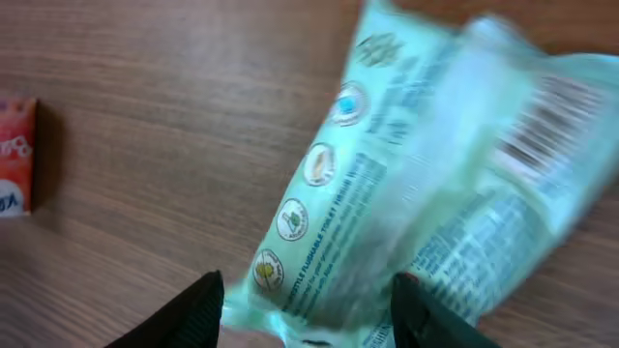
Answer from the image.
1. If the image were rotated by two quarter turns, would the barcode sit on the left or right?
left
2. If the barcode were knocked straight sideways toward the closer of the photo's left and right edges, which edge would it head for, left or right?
right
